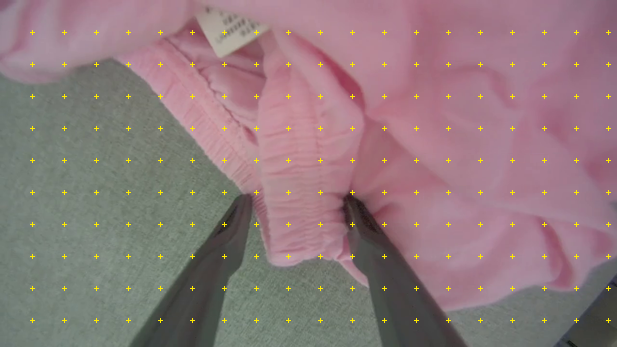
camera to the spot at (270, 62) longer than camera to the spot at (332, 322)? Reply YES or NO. NO.
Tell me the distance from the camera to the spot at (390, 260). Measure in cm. Around 7 cm.
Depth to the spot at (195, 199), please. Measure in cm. Depth: 11 cm.
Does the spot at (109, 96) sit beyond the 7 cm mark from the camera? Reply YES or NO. YES.
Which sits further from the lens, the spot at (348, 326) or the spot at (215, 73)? I'd go with the spot at (348, 326).
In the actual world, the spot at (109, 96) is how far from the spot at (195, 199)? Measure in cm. Approximately 6 cm.
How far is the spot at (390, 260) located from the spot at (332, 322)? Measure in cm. Straight line: 7 cm.
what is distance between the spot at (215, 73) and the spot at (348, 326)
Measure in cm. approx 14 cm
